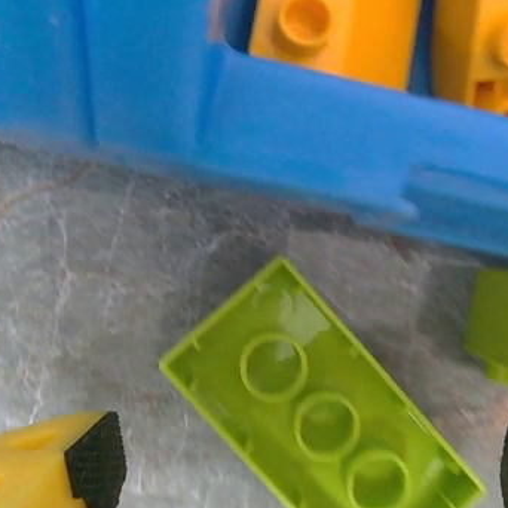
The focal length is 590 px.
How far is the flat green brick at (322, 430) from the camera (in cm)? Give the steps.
True span ≈ 3.1 cm
Edge pixels: (266, 482), (385, 374)
Apparent span = √((385 - 266)² + (482 - 374)²) = 161 px
Distance from the camera = focal length · true span / apparent span = 590 · 3.1 / 161 = 11.4 cm
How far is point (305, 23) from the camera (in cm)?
9.5
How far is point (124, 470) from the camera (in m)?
0.10
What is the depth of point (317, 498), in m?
0.12
